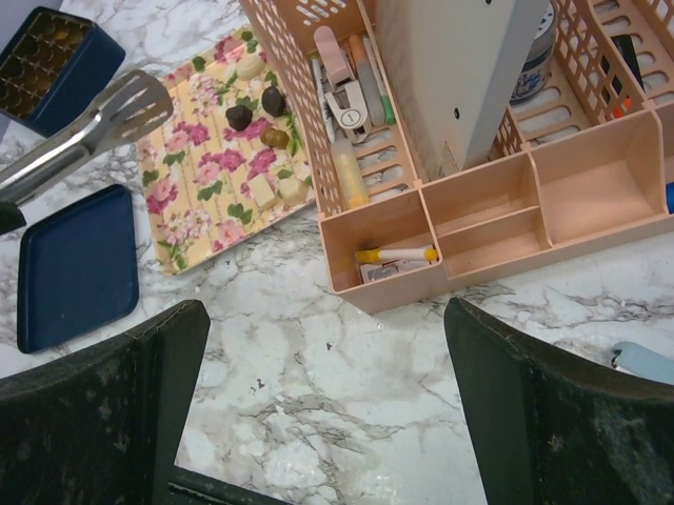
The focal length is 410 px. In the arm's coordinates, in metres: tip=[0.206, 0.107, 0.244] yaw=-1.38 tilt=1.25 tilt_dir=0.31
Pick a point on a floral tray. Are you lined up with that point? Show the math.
Floral tray: pixel (200, 163)
Where the gripper would land if it went straight down: (424, 367)
Offset right in the picture ~ -0.253 m
Offset up in the picture ~ 0.253 m
Picture right, in the arm's axes = (cos(yaw), sin(yaw)) = (cos(-1.38), sin(-1.38)) = (0.190, -0.982)
Picture up, in the arm's axes = (-sin(yaw), cos(yaw)) = (0.982, 0.190)
Move = offset right * picture right + offset up * picture up = -0.253 * (0.190, -0.982) + 0.253 * (0.982, 0.190) = (0.200, 0.297) m
Goal = tip + move = (0.206, 0.107) + (0.200, 0.297) = (0.406, 0.404) m
Length of the move = sqrt(0.200**2 + 0.297**2) = 0.358 m
Lined up (within 0.02 m)? 0.358 >= 0.02, so no
